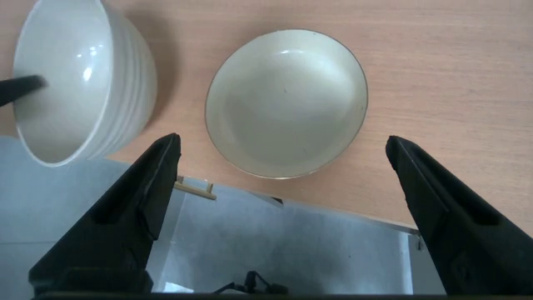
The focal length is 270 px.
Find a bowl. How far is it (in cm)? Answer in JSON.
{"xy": [287, 101], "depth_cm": 28.7}
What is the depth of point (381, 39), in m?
0.294
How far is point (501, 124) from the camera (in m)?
0.233
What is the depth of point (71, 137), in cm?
28.2
